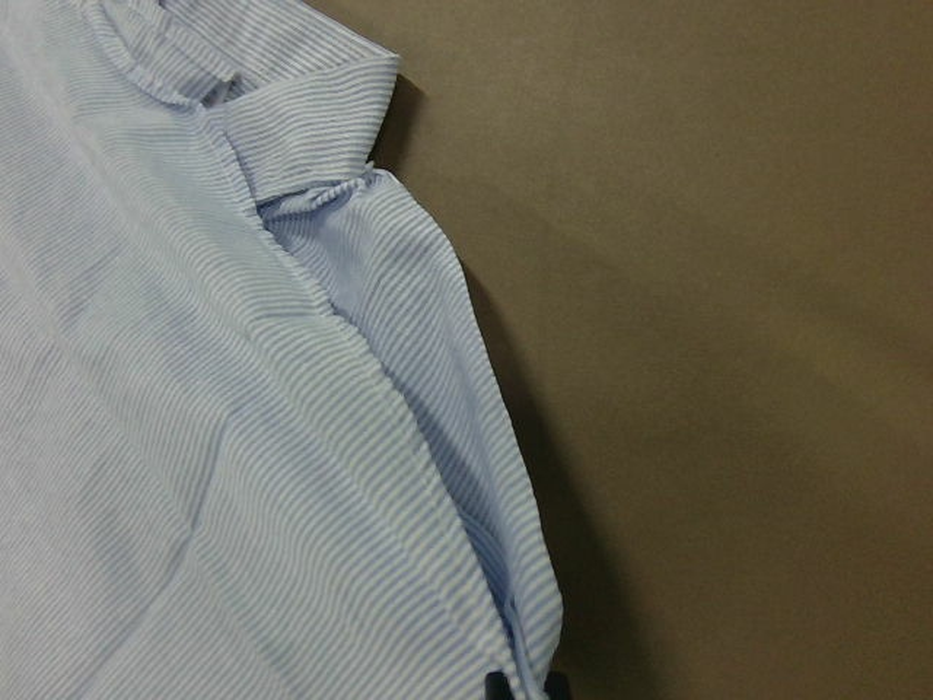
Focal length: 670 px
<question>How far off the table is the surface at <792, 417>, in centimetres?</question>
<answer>0.0 centimeters.</answer>
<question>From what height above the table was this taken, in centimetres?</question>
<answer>20.7 centimeters.</answer>
